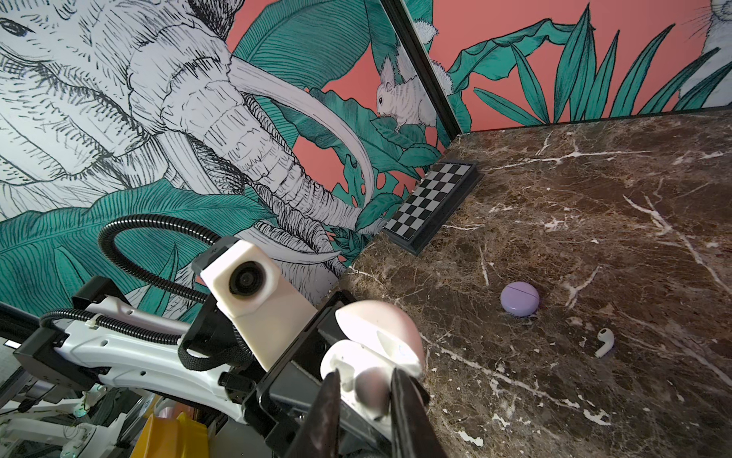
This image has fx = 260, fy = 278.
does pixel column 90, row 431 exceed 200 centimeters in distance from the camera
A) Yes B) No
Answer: B)
